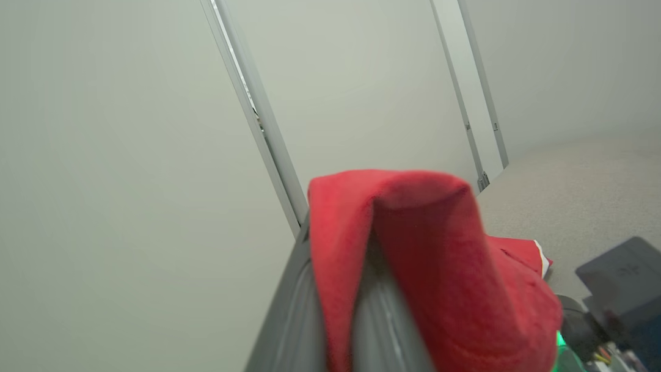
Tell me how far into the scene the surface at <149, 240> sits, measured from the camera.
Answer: Approx. 588 millimeters
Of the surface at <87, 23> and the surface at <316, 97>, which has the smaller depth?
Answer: The surface at <87, 23>
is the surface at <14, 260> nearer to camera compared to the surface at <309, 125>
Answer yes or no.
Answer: Yes
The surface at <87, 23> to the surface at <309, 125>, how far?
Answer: Approx. 506 millimeters
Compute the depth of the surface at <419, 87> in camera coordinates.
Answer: Approx. 1174 millimeters
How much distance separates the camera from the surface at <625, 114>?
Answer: Approx. 889 millimeters
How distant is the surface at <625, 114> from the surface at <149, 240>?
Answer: Approx. 1395 millimeters
